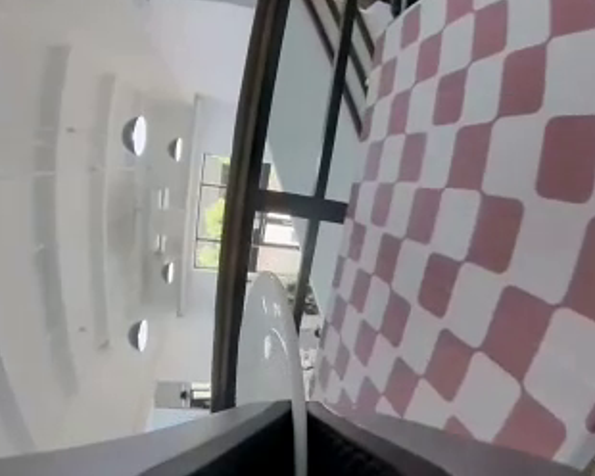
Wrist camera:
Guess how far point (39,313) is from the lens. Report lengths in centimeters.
roughly 320.9 cm

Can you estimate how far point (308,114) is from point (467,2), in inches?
roughly 75.2 in

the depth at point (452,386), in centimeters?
roughly 31.7 cm

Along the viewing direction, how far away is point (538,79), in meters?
roughly 0.239 m

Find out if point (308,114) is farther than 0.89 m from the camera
yes

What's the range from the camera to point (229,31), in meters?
roughly 3.185 m

